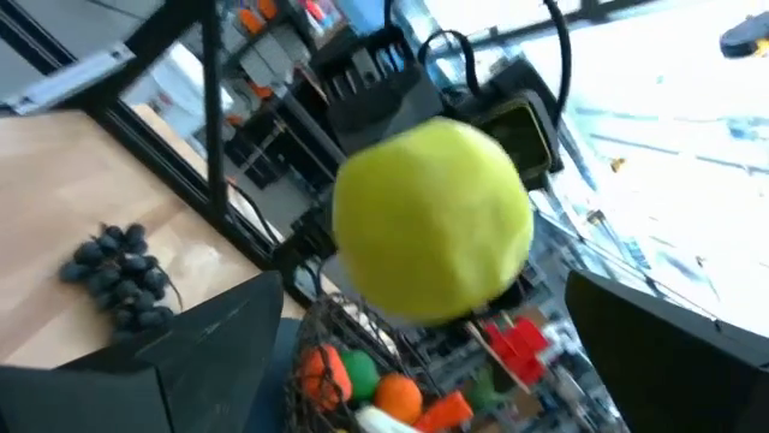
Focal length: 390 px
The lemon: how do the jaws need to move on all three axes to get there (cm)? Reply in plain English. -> The fingertips will meet the lemon after a gripper-frame move of 0.4 cm right, 0.8 cm up and 1.6 cm forward.
